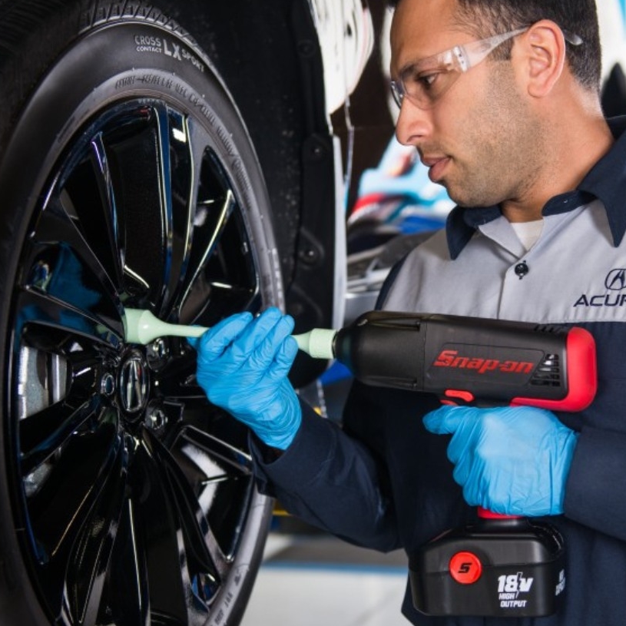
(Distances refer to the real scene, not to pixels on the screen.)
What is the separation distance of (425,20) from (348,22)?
21.1 inches

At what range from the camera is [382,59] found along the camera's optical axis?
7.57 ft

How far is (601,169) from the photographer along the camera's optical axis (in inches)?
63.8

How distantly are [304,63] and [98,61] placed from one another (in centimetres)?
78

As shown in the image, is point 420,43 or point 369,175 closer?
point 420,43

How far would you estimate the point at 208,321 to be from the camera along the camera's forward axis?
180 centimetres

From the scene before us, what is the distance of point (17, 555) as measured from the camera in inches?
46.5

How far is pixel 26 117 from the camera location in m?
1.19

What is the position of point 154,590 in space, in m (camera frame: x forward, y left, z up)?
(1.57, 0.23, -0.40)

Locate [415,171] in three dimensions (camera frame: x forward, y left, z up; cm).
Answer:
(257, -24, 33)

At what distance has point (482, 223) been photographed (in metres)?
1.76

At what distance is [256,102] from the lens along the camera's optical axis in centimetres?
215

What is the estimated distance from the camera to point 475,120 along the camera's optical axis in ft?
5.43

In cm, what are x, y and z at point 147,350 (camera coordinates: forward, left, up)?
(155, 23, -5)

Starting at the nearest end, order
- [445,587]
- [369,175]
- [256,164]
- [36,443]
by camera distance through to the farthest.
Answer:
[36,443] → [445,587] → [256,164] → [369,175]

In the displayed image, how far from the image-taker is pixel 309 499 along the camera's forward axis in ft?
5.49

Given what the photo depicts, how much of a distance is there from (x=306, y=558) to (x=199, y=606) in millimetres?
2990

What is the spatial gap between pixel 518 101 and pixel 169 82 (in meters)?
0.53

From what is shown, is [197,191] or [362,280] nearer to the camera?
[197,191]

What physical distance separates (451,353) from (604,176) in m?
0.40

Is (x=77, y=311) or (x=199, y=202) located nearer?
(x=77, y=311)

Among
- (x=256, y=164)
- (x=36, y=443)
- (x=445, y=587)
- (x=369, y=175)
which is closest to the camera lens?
(x=36, y=443)

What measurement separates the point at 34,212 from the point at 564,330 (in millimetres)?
686
